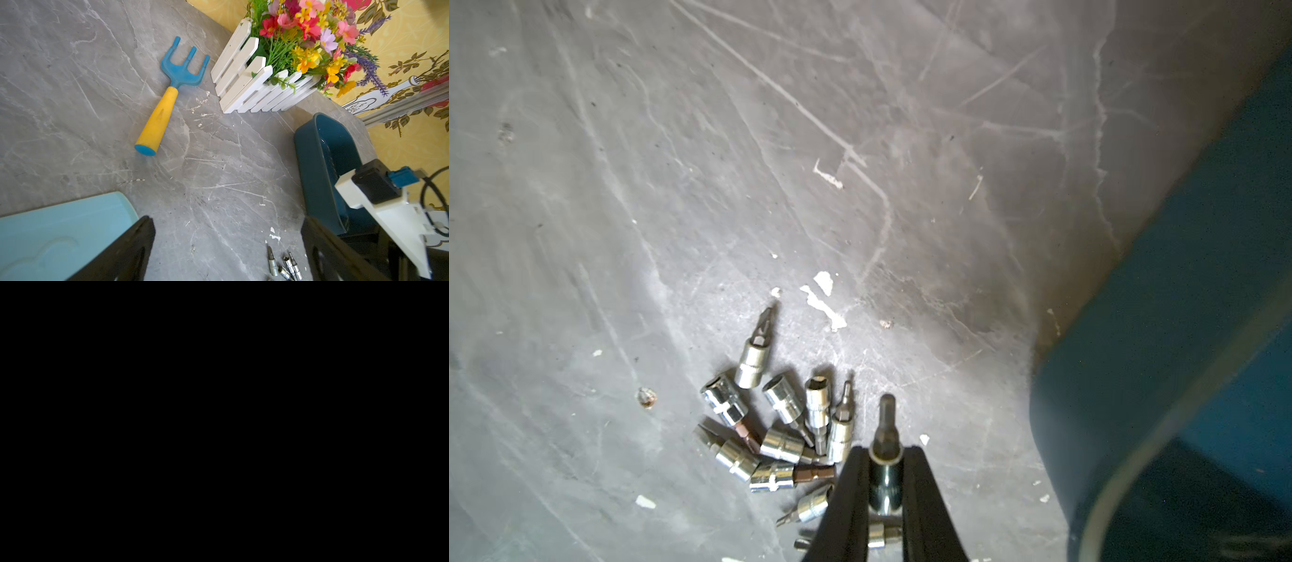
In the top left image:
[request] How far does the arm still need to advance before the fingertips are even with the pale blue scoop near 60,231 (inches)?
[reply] 1 in
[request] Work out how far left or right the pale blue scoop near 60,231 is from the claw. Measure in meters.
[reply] left: 0.15 m
